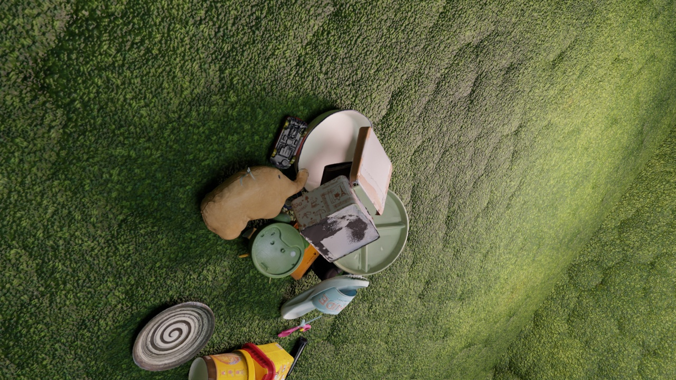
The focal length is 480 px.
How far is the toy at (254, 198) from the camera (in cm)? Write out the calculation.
Opposite edges: (205, 225), (307, 169)
True span parallel to the image plane ≈ 22.3 cm
Span in the image = sqrt((307 - 205)^2 + (225 - 169)^2) = 116 px
Distance = focal length * true span / span in the image = 480 * 22.3 / 116 = 92.3 cm
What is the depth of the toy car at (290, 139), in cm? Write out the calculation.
Opposite edges: (298, 118), (278, 168)
True span parallel to the image plane ≈ 10.7 cm
Span in the image = sqrt((298 - 278)^2 + (168 - 118)^2) = 54 px
Distance = focal length * true span / span in the image = 480 * 10.7 / 54 = 95.1 cm
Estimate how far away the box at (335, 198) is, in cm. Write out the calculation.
Opposite edges: (388, 159), (310, 243)
True span parallel to the image plane ≈ 24.2 cm
Span in the image = sqrt((388 - 310)^2 + (243 - 159)^2) = 115 px
Distance = focal length * true span / span in the image = 480 * 24.2 / 115 = 101.0 cm
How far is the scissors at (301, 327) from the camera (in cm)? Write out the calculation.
Opposite edges: (277, 336), (321, 315)
True span parallel to the image plane ≈ 12.7 cm
Span in the image = sqrt((321 - 277)^2 + (336 - 315)^2) = 49 px
Distance = focal length * true span / span in the image = 480 * 12.7 / 49 = 124.4 cm
